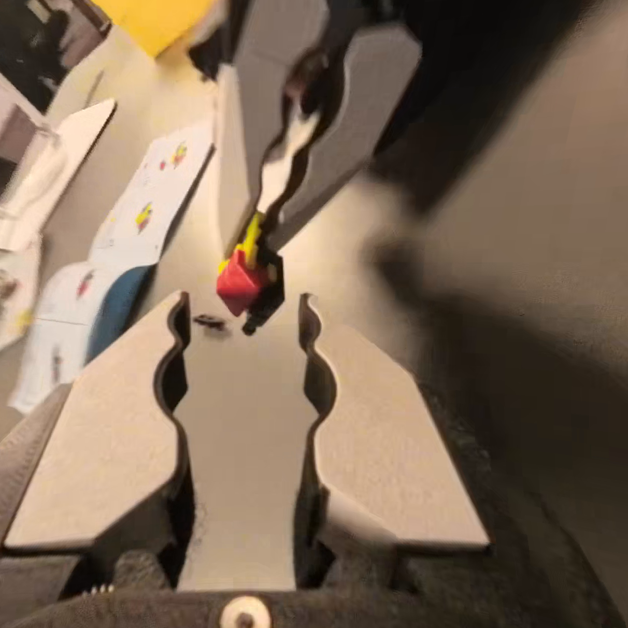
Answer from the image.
Taking 600 millimetres as the threshold, is the spot at pixel (x=172, y=106) beyond it from the camera? (yes/no)
Answer:
no
how far away is the spot at pixel (x=284, y=423) from the camera in this shot
Write numbers in words.
Answer:
one hundred eighty millimetres
Estimate the true distance between the spot at pixel (x=221, y=84) and the spot at pixel (x=172, y=106). Write numbers in words.
Answer:
three hundred nine millimetres
Please identify which of the spot at pixel (x=70, y=531) and the spot at pixel (x=175, y=195) is nearest the camera.
Answer:
the spot at pixel (x=70, y=531)
